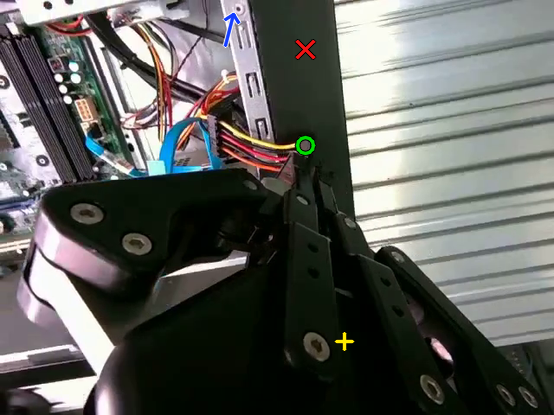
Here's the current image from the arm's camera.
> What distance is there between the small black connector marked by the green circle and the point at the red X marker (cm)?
Roughly 4.4 cm.
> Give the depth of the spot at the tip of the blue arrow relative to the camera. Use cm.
Roughly 15.3 cm.
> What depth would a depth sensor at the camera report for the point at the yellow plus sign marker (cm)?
Roughly 8.0 cm.
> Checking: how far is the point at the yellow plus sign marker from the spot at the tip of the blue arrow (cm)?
Roughly 14.3 cm.
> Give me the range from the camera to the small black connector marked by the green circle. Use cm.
Roughly 16.6 cm.
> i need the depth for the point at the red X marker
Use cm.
Roughly 15.6 cm.
